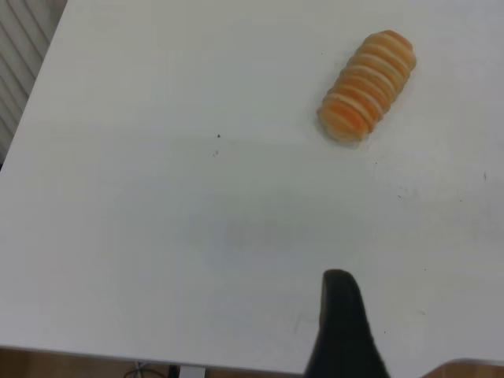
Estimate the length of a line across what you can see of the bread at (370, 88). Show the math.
Physical size: about 6.1 cm
Edge pixels: (343, 70), (391, 102)
Apparent size = sqrt((391 - 343)^2 + (102 - 70)^2) = 58 px
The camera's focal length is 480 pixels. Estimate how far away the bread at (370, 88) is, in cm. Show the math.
Depth = focal length * physical size / apparent size = 480 * 6.1 / 58 = 50.5 cm
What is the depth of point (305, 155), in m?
0.499
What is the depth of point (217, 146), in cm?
50.4
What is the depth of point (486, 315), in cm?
42.6
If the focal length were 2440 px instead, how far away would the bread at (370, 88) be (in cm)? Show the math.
Depth = focal length * physical size / apparent size = 2440 * 6.1 / 58 = 256.6 cm
